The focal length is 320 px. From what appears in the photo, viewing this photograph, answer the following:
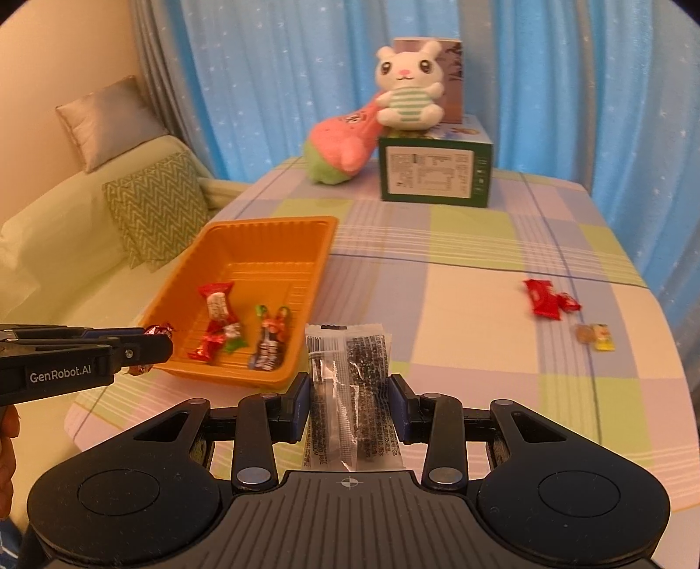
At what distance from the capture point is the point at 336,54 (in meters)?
0.743

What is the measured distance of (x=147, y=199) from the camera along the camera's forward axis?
103.0 cm

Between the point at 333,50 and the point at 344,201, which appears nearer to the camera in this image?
the point at 344,201

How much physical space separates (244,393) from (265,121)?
1.121 meters

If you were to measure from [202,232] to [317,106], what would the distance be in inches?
27.17

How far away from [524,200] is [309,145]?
0.460 metres

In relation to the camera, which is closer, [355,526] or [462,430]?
[355,526]

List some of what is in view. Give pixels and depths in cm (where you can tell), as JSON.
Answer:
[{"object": "red wrapper", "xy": [543, 300], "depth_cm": 35.8}, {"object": "clear black-printed sachet", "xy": [348, 381]}]

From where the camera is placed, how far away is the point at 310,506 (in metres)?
0.050

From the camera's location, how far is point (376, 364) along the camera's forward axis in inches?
5.66

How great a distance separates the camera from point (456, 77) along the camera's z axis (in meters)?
0.505

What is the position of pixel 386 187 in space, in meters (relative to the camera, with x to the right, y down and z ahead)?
(0.069, -0.213, 0.578)

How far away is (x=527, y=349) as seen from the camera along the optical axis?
1.094 ft

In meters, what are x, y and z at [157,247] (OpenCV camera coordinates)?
(-0.738, -0.214, 1.103)

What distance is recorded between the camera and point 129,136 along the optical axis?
105.1 cm

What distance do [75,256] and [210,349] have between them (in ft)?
3.614

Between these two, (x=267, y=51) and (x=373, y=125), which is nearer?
(x=373, y=125)

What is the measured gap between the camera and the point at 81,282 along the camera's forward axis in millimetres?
999
